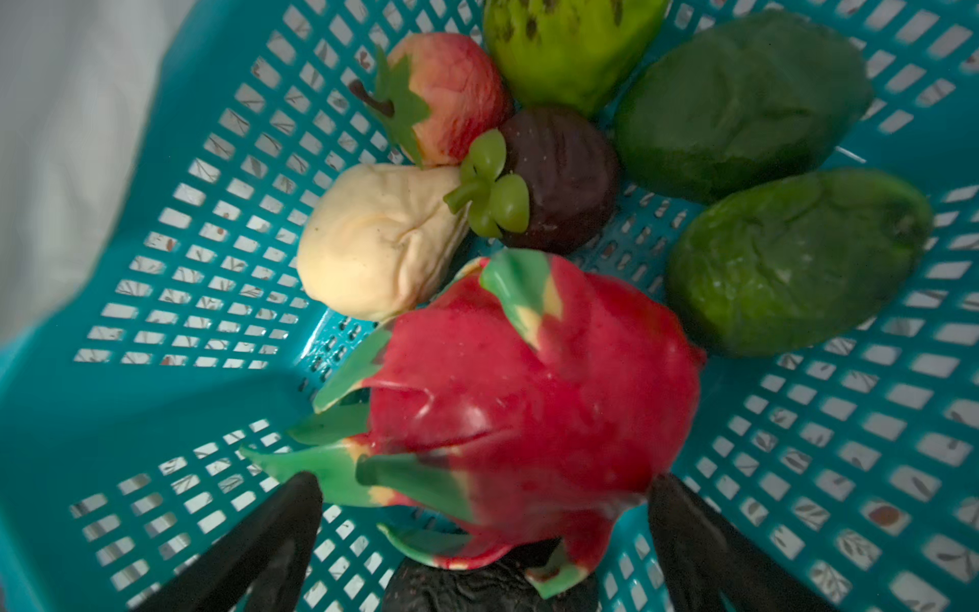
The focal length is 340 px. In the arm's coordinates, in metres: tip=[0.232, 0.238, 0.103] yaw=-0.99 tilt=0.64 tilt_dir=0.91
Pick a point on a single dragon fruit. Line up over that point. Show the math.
Single dragon fruit: pixel (529, 392)
Going straight down, the gripper lands at: (487, 496)
Gap right in the image ≈ 0.013 m
Gap up in the image ≈ 0.027 m
Image right, in the arm's axes = (cos(yaw), sin(yaw)) = (cos(-0.99), sin(-0.99)) = (0.549, -0.836)
Image up, in the arm's axes = (-sin(yaw), cos(yaw)) = (0.836, 0.549)
Move = gap right × image right + gap up × image up = 0.013 × (0.549, -0.836) + 0.027 × (0.836, 0.549) = (0.030, 0.004) m
New position = tip + move = (0.232, 0.238) + (0.030, 0.004) = (0.262, 0.242) m
Distance to move = √(0.030² + 0.004²) = 0.030 m
Lined up before moving (within 0.02 m)? 0.030 ≥ 0.02, so no
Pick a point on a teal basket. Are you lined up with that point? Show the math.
Teal basket: pixel (159, 275)
Going straight down, the gripper lands at: (487, 496)
Gap right in the image ≈ -0.154 m
Gap up in the image ≈ 0.068 m
Image right, in the arm's axes = (cos(yaw), sin(yaw)) = (cos(-0.99), sin(-0.99)) = (0.549, -0.836)
Image up, in the arm's axes = (-sin(yaw), cos(yaw)) = (0.836, 0.549)
Move = gap right × image right + gap up × image up = -0.154 × (0.549, -0.836) + 0.068 × (0.836, 0.549) = (-0.028, 0.166) m
New position = tip + move = (0.232, 0.238) + (-0.028, 0.166) = (0.204, 0.404) m
Distance to move = √((-0.028)² + 0.166²) = 0.168 m
Lined up (within 0.02 m)? 0.168 ≥ 0.02, so no
